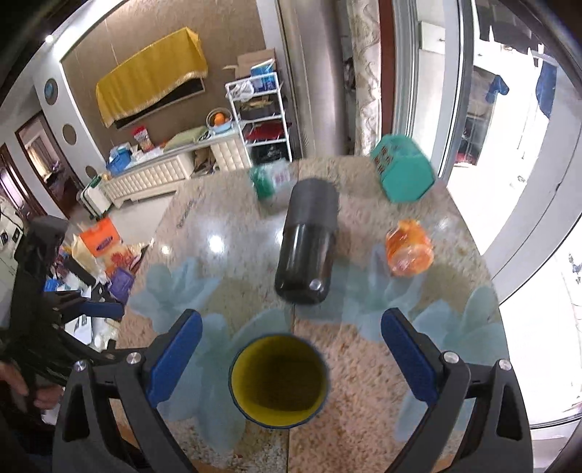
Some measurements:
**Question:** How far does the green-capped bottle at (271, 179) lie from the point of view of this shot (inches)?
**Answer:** 15.4

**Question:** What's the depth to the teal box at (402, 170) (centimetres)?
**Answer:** 32.3

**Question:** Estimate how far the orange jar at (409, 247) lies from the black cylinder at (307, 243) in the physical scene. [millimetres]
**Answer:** 127

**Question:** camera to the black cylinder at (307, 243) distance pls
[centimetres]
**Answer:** 26.8

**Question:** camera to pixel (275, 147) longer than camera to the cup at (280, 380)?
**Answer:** yes

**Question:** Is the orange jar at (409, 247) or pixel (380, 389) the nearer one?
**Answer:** pixel (380, 389)

